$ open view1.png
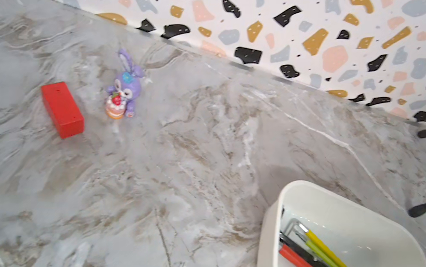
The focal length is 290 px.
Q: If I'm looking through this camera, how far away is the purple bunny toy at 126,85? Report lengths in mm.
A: 372 mm
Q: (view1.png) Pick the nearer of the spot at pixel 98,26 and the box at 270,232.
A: the box at 270,232
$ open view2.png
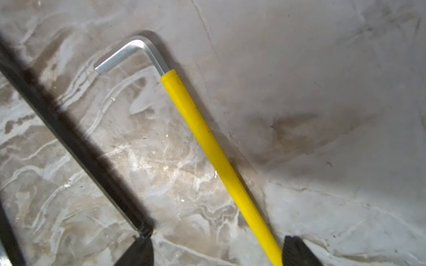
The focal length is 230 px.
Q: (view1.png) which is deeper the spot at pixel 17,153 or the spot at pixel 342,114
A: the spot at pixel 342,114
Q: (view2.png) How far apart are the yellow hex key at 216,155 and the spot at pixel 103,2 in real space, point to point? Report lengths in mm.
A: 100 mm
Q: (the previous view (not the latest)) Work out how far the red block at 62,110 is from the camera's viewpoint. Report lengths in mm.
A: 345 mm
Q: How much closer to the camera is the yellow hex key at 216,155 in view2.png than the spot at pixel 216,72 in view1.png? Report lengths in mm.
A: 386 mm
